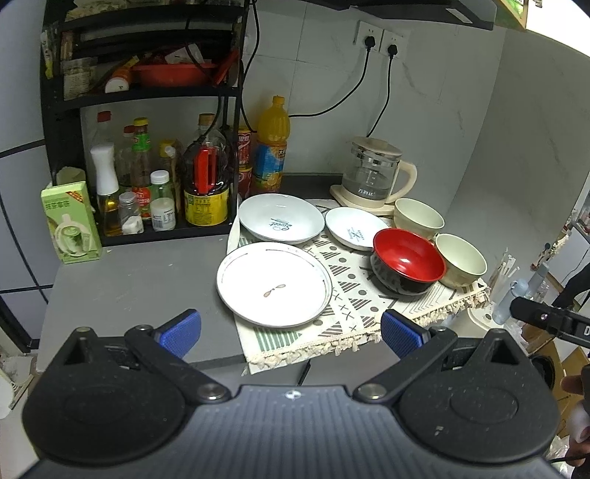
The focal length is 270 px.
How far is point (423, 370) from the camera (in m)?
0.067
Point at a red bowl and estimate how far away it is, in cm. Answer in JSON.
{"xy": [402, 250], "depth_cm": 58.2}
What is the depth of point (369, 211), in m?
0.736
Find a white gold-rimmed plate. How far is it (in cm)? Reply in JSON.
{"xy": [273, 217], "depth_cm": 66.6}
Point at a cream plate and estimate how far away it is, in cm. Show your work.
Pixel: (273, 285)
Opposite edges: (217, 285), (331, 285)
Span in the image = 331 − 217 = 114 px
Real span ≈ 19.6 cm
Depth = focal length × real span / span in the image = 270 × 19.6 / 114 = 46.4 cm
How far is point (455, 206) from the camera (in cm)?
121.0
